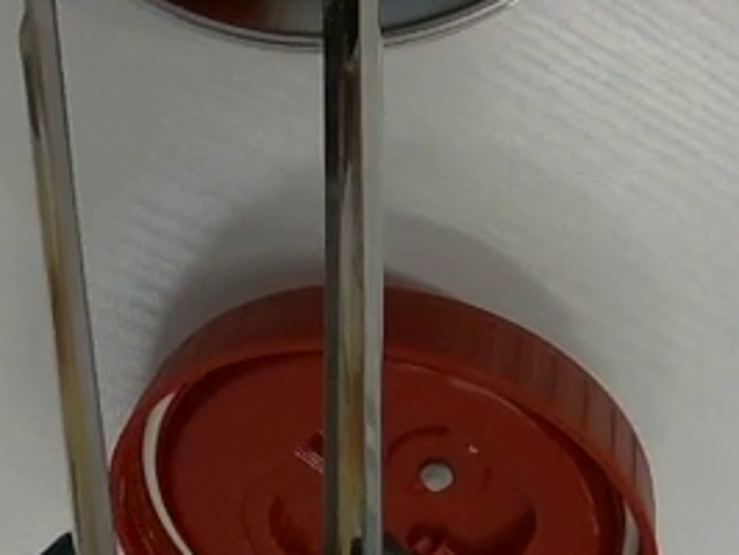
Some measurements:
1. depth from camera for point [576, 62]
21.9cm
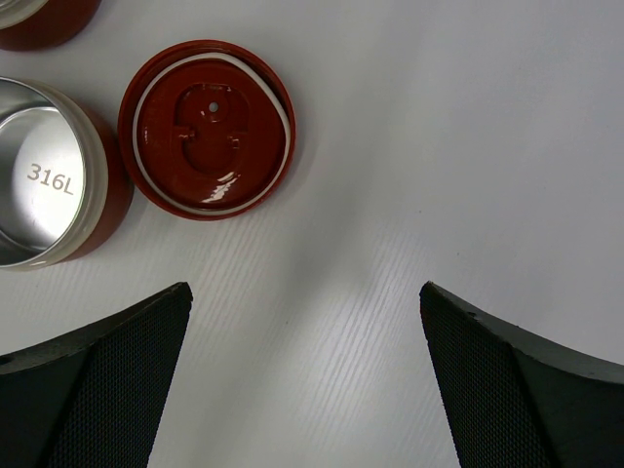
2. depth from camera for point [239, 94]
25.4cm
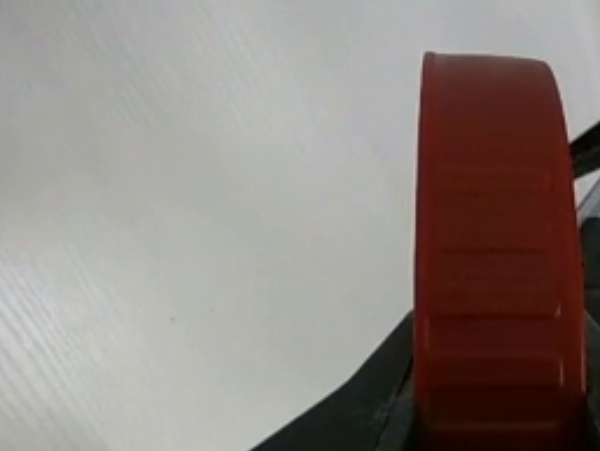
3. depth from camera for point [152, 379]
42.1cm
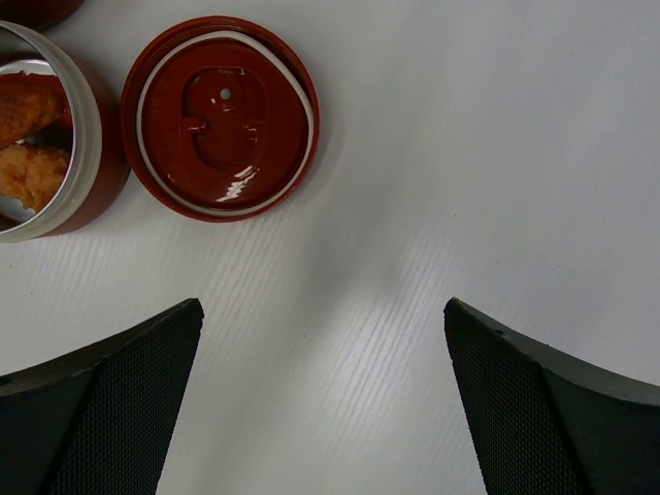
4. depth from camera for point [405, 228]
25.2cm
